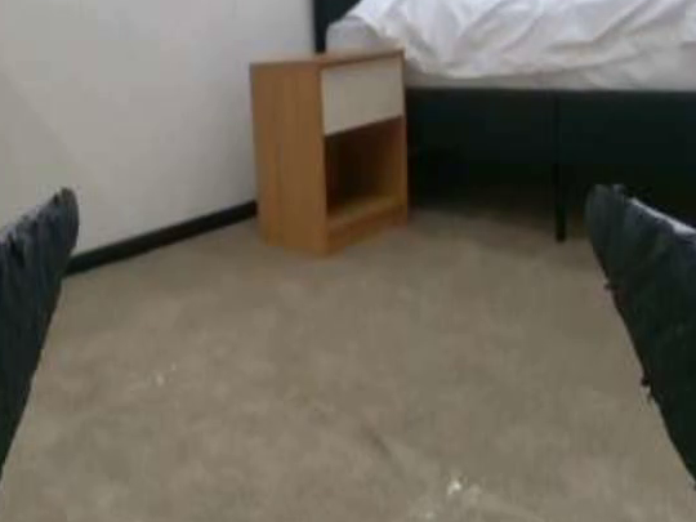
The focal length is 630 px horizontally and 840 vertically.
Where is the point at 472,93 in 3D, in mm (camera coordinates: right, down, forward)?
(387, -401, 2021)

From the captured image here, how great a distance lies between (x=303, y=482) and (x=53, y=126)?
1.28 m

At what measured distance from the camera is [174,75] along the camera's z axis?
2.05 m

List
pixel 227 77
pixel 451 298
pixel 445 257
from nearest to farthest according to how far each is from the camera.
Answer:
1. pixel 451 298
2. pixel 445 257
3. pixel 227 77

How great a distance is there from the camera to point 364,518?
89.4 centimetres

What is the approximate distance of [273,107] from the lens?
6.344 ft

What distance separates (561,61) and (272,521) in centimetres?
131.7

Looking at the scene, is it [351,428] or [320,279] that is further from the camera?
[320,279]

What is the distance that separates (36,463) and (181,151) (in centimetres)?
119.9

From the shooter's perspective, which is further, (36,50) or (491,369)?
(36,50)

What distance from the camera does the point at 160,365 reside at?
1.32 metres

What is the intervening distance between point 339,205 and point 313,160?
22.5 centimetres

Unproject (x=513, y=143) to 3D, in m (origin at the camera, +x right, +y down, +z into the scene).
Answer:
(0.498, -0.272, 1.965)

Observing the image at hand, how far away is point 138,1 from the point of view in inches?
76.17

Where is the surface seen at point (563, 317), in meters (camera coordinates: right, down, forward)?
(0.464, 0.090, 1.429)

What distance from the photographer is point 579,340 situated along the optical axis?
1.33m

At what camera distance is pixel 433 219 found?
84.59 inches

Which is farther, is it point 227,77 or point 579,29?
point 227,77

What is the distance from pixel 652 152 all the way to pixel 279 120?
103.0cm

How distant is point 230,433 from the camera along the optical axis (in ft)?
3.57

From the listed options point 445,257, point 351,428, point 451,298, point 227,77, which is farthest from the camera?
point 227,77

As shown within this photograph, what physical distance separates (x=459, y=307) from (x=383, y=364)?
303 millimetres

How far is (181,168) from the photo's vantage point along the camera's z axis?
2.10m
